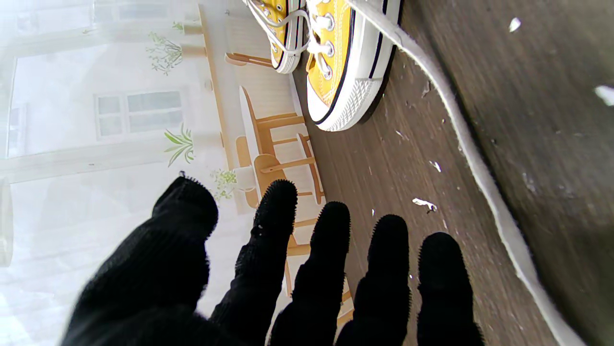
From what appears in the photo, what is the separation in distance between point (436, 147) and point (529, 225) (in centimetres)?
6.9

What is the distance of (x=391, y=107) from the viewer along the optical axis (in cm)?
21.2

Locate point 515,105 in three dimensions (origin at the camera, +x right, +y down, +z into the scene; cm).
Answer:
(9.5, -3.5, 11.2)

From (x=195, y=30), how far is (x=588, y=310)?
0.651 meters

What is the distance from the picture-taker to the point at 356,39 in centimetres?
17.8

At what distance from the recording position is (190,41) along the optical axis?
52.2 cm

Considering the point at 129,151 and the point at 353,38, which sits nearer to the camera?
the point at 353,38

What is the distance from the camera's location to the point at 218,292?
44.6 centimetres

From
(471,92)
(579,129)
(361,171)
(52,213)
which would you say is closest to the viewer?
(579,129)

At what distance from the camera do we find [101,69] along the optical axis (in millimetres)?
479

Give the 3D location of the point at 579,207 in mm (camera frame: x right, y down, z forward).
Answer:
(106, 8, 96)

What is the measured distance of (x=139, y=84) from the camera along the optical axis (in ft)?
1.589

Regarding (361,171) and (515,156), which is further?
(361,171)

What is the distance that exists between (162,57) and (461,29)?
1.751 feet

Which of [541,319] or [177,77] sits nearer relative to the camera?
[541,319]

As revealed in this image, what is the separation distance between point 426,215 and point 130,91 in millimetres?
531

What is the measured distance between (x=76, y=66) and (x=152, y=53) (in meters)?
0.133

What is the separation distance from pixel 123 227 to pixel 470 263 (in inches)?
19.34

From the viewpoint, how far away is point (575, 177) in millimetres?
96

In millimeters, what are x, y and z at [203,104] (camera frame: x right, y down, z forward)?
(-179, -155, 495)

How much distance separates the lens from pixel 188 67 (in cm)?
50.7

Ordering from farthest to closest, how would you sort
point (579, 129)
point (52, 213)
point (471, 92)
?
1. point (52, 213)
2. point (471, 92)
3. point (579, 129)

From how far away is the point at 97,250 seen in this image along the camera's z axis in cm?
43.4
